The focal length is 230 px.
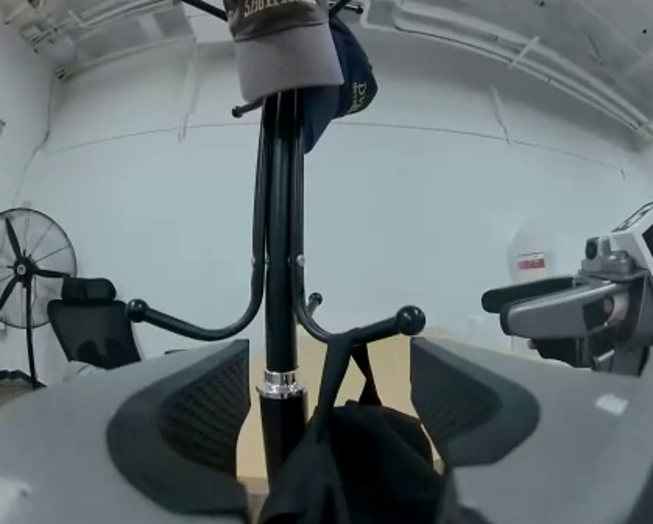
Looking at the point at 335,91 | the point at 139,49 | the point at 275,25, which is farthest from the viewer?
the point at 139,49

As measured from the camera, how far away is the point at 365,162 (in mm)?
1392

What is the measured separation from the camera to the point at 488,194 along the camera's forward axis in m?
1.424

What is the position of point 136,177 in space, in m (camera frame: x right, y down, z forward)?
(-1.328, -0.550, 1.294)

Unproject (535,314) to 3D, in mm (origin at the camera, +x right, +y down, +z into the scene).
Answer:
(162, 46, 149)

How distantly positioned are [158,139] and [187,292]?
1.112m

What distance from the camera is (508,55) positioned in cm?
111.7

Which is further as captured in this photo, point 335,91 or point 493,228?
point 493,228

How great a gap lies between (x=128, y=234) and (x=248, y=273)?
88.3 centimetres

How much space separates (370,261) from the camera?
1.355m

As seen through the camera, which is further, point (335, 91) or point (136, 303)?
point (335, 91)

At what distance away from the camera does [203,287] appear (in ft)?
4.214

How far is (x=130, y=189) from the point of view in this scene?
1287 mm

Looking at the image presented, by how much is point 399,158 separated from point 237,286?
50.79 inches

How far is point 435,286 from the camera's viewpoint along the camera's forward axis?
4.484ft

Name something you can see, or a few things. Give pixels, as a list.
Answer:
- bag (357,506)

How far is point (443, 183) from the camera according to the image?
4.631ft

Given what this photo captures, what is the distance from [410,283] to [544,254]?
34.24 inches
